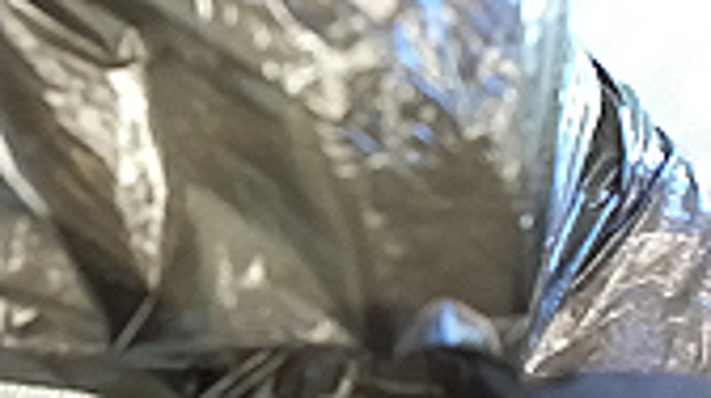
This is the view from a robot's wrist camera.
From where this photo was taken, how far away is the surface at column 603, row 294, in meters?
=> 0.133 meters
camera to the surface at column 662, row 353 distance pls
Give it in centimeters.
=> 14.3 centimeters
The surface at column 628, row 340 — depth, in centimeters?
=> 13.7 centimeters
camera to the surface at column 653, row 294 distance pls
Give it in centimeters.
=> 13.9 centimeters
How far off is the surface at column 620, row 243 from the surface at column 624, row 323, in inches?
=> 1.1 inches
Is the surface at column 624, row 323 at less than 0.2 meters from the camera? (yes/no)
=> yes
